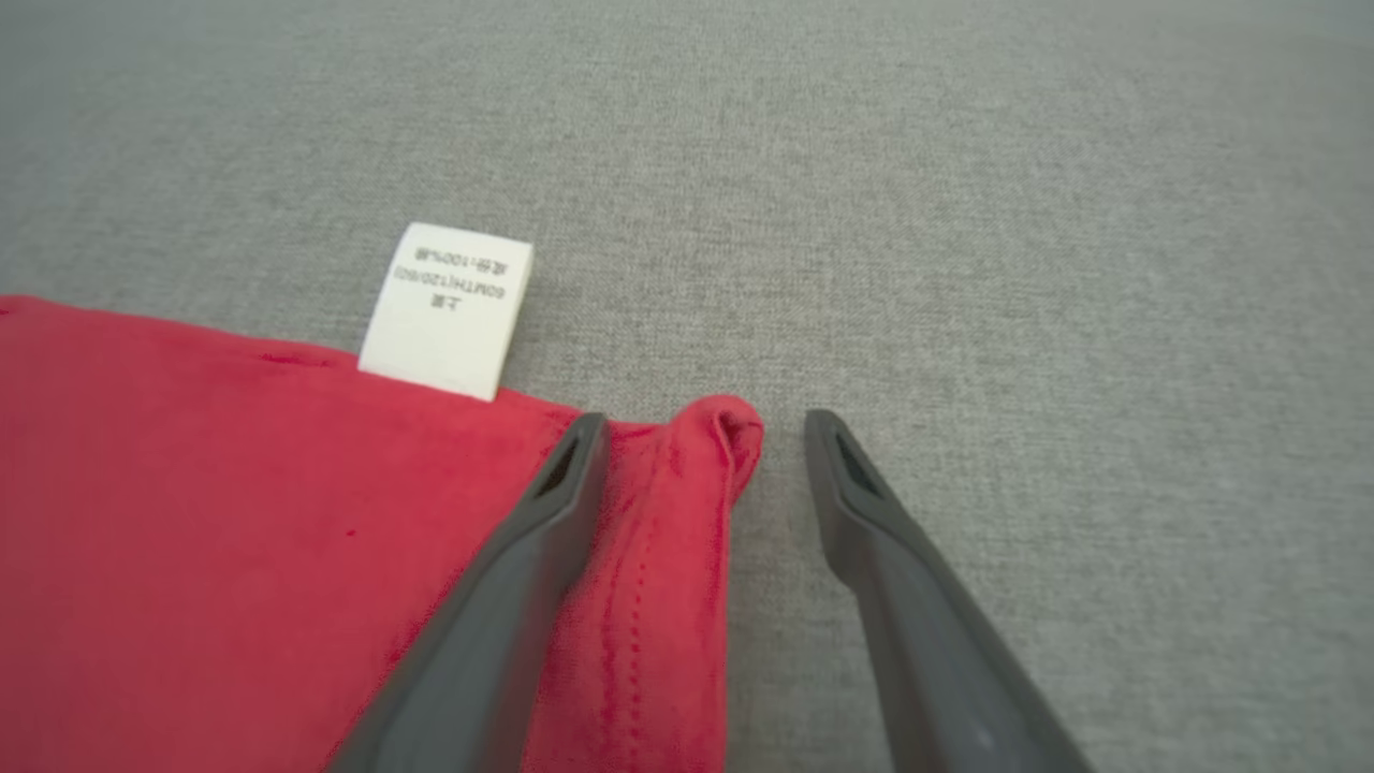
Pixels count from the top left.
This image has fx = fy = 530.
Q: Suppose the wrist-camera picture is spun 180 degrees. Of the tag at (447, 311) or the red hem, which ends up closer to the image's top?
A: The red hem
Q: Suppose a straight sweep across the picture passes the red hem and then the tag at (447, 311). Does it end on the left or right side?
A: Left
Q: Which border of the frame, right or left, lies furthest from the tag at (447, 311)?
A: Right
